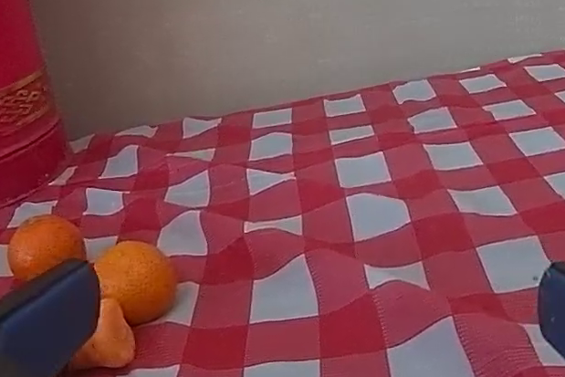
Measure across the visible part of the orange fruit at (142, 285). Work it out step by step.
True size ≈ 3.8 cm
Edges: (107, 250), (168, 310)
Apparent size = √((168 − 107)² + (310 − 250)²) = 86 px
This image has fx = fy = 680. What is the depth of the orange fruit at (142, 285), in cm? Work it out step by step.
Depth = focal length × true size / apparent size = 680 × 3.8 / 86 = 30.0 cm
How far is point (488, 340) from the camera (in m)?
0.226
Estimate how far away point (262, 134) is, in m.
0.486
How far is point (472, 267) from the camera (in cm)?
29.0
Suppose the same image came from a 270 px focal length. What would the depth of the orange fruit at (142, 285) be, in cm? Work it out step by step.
Depth = focal length × true size / apparent size = 270 × 3.8 / 86 = 11.9 cm
